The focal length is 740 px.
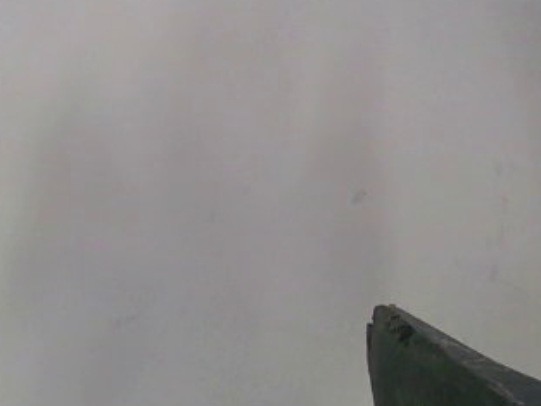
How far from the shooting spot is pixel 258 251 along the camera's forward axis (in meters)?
0.298

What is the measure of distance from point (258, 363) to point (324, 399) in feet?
0.085

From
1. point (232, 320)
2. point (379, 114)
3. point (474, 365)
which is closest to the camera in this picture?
point (474, 365)

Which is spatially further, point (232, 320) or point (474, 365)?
point (232, 320)

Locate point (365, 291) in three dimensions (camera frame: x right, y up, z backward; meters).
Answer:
(0.035, -0.034, -0.295)

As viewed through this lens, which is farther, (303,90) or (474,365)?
(303,90)

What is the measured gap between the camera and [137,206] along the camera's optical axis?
0.302 m

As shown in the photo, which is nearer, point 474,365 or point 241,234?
point 474,365

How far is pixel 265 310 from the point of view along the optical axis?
0.925 feet

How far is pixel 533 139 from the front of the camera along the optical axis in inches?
14.33

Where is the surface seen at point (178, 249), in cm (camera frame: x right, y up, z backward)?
(-3.7, -1.9, -29.3)

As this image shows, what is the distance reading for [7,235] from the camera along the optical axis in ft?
0.927

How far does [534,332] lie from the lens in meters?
0.296

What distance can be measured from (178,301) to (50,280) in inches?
1.95

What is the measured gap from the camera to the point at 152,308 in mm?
274

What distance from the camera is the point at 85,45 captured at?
35.8 cm

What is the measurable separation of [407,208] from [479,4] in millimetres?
157

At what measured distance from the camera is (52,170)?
12.09 inches

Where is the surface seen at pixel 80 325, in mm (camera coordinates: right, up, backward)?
(-70, -45, -264)

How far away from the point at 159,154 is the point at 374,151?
9.6cm

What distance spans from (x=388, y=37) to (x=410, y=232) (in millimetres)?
124

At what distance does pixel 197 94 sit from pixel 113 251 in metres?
0.097

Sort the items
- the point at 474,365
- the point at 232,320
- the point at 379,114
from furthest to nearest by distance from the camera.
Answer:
1. the point at 379,114
2. the point at 232,320
3. the point at 474,365
